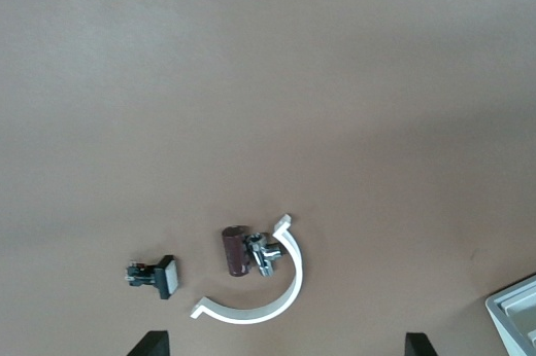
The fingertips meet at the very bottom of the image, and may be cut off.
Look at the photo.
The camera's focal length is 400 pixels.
how much do we shift the wrist sideways to center the fingers on the white curved clip at (x=230, y=315)
Tell me briefly.
0.106 m left, roughly.
How far ahead of the fingertips, along the gripper's axis, is the white curved clip at (x=230, y=315)? Answer in a sentence.
I'd say 0.387 m.
